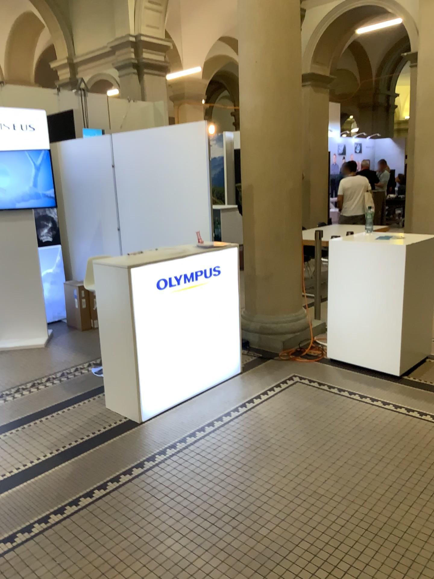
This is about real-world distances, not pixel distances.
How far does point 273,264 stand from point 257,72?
1593 millimetres

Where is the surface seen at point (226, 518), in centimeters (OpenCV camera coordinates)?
(4, 104, 218)

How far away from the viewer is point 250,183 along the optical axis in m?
4.14

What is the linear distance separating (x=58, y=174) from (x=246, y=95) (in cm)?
191

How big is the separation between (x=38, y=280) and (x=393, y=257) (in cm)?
325

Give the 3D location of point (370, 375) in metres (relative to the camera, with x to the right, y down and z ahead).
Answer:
(1.15, 0.66, 3.64)

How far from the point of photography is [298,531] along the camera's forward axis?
6.82 feet

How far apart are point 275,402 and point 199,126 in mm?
2245

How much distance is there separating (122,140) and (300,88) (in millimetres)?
1681

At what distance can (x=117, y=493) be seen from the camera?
238 cm

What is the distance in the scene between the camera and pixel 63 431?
9.81 ft

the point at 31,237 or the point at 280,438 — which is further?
the point at 31,237

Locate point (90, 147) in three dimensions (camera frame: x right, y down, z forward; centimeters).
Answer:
(-122, -134, 461)

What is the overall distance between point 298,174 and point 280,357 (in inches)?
62.7

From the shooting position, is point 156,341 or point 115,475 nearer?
point 115,475

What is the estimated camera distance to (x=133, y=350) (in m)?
2.99

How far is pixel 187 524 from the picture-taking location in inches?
84.4

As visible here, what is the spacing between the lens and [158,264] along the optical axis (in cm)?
304

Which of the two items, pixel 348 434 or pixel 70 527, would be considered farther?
pixel 348 434

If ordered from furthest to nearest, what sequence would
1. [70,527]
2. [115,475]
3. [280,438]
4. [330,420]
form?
[330,420]
[280,438]
[115,475]
[70,527]

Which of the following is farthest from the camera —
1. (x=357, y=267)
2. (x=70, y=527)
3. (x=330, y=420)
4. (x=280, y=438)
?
(x=357, y=267)

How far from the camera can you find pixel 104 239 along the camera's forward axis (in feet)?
16.0

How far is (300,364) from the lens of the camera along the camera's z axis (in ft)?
13.0
